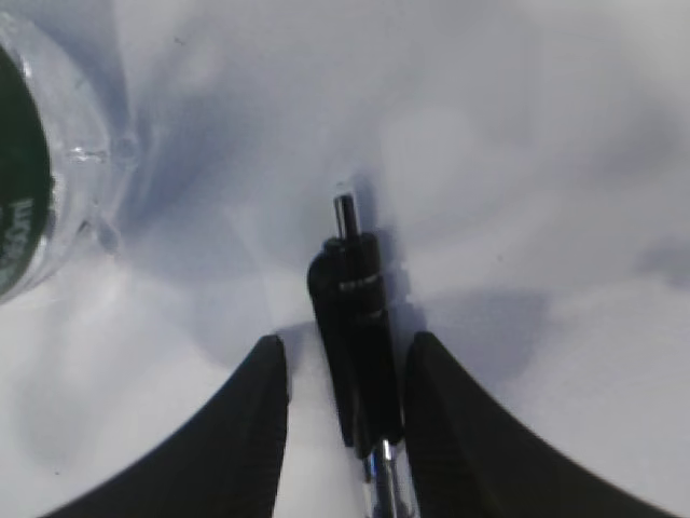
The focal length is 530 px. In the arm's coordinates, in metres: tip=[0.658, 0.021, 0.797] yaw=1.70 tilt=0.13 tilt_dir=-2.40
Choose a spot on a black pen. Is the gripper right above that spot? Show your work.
Black pen: at (356, 314)
Spot straight below the gripper: (342, 349)
Error right in the image ≈ 0.003 m
Error up in the image ≈ 0.013 m
Image right, in the arm's axes = (cos(yaw), sin(yaw)) = (cos(1.70), sin(1.70)) = (-0.129, 0.992)
Image up, in the arm's axes = (-sin(yaw), cos(yaw)) = (-0.992, -0.129)
Move = error right × image right + error up × image up = 0.003 × (-0.129, 0.992) + 0.013 × (-0.992, -0.129) = (-0.013, 0.001) m
New position = tip + move = (0.658, 0.021) + (-0.013, 0.001) = (0.645, 0.022) m
Length of the move = √((-0.013)² + 0.001²) = 0.013 m
Lined up (within 0.02 m)? 0.013 < 0.02, so yes
